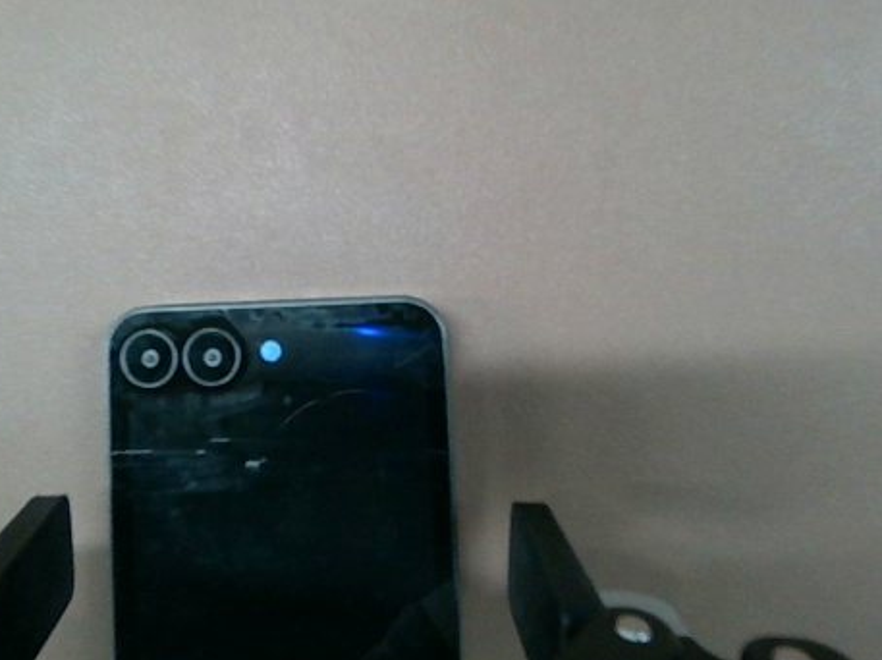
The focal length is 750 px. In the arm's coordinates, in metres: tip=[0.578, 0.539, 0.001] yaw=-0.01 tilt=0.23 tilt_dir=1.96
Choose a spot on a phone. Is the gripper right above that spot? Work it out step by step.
Phone: pixel (284, 508)
Spot straight below the gripper: (297, 519)
Error right in the image ≈ 0.000 m
Error up in the image ≈ 0.006 m
Image right, in the arm's axes = (cos(yaw), sin(yaw)) = (cos(-0.01), sin(-0.01)) = (1.000, -0.010)
Image up, in the arm's axes = (-sin(yaw), cos(yaw)) = (0.010, 1.000)
Move = error right × image right + error up × image up = 0.000 × (1.000, -0.010) + 0.006 × (0.010, 1.000) = (0.000, 0.006) m
Target = tip + move = (0.578, 0.539) + (0.000, 0.006) = (0.578, 0.545) m
Distance to move = √(0.000² + 0.006²) = 0.006 m
Lined up (within 0.02 m)? 0.006 < 0.02, so yes
